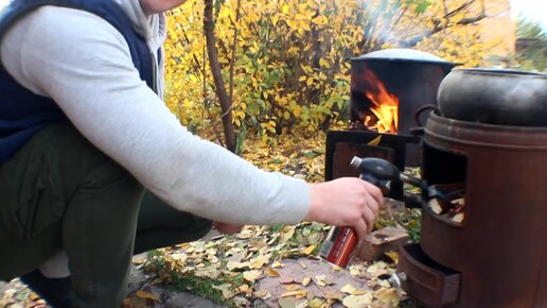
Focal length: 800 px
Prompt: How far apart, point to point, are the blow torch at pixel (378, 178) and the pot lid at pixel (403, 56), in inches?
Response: 51.8

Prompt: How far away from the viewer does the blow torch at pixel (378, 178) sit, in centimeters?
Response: 160.8

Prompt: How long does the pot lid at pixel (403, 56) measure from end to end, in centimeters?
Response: 37.3

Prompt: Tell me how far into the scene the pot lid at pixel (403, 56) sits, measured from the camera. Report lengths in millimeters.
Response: 2838

